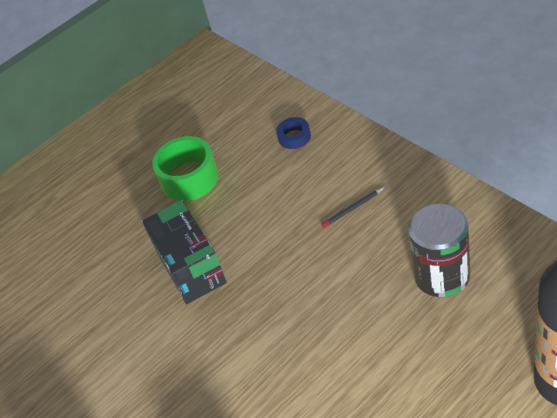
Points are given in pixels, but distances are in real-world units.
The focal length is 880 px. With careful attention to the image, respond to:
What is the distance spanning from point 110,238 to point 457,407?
579mm

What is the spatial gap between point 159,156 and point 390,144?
1.169ft

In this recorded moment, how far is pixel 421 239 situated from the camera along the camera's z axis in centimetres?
108.4

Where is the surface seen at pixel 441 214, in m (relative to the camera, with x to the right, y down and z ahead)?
(0.204, 0.007, 1.103)

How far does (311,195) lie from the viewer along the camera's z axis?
1314 millimetres

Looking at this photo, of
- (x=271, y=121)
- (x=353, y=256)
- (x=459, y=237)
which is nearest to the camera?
(x=459, y=237)

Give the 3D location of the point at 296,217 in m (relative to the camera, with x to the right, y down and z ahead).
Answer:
(0.026, 0.012, 1.292)

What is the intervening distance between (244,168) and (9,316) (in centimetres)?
41.4

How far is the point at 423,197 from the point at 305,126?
0.231 meters

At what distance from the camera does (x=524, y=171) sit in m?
2.417

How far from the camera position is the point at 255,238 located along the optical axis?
1.280 m

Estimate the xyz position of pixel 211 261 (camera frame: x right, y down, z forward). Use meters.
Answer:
(-0.090, 0.071, 1.192)

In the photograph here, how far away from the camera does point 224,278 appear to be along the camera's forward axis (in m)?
1.225

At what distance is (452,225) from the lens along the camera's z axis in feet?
3.570

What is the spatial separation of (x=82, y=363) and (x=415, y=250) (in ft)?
1.552

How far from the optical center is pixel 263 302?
1202 mm

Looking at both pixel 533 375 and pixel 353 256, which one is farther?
pixel 353 256

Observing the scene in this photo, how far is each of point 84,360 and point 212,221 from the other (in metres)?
0.278

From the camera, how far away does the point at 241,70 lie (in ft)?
5.044

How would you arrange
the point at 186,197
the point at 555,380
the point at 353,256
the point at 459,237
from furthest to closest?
1. the point at 186,197
2. the point at 353,256
3. the point at 459,237
4. the point at 555,380

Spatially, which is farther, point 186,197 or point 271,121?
point 271,121

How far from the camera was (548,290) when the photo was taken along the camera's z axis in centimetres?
89.8

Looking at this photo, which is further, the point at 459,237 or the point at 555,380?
the point at 459,237
